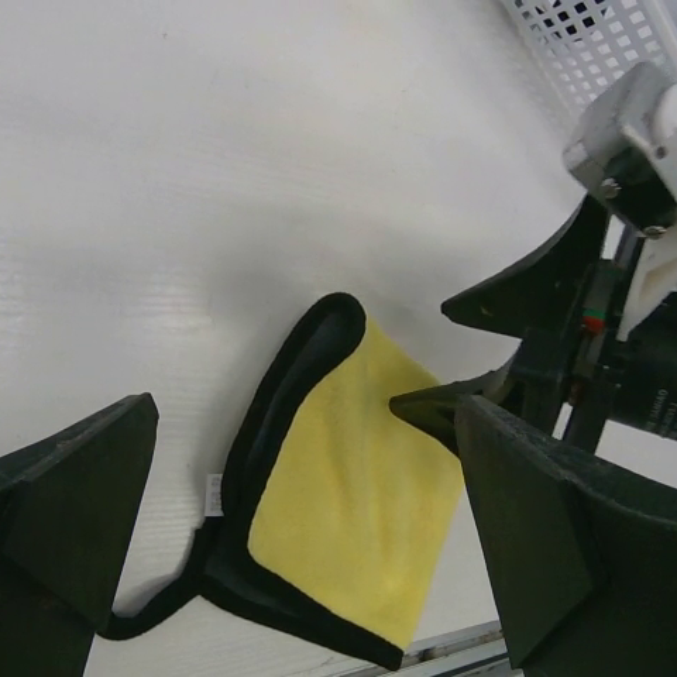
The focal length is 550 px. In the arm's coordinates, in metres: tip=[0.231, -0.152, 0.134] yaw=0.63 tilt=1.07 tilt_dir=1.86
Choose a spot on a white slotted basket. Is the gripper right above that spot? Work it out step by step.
White slotted basket: at (584, 43)
Spot straight below the gripper: (173, 402)
Offset right in the image ≈ 0.252 m
Offset up in the image ≈ 0.231 m
Image right, in the arm's axes = (cos(yaw), sin(yaw)) = (cos(0.63), sin(0.63)) = (0.808, 0.589)
Image up, in the arm's axes = (-sin(yaw), cos(yaw)) = (-0.589, 0.808)
Move = offset right × image right + offset up × image up = 0.252 × (0.808, 0.589) + 0.231 × (-0.589, 0.808) = (0.068, 0.335) m
New position = tip + move = (0.231, -0.152) + (0.068, 0.335) = (0.299, 0.183) m
Distance to move = √(0.068² + 0.335²) = 0.342 m
Lined up (within 0.02 m)? 0.342 ≥ 0.02, so no
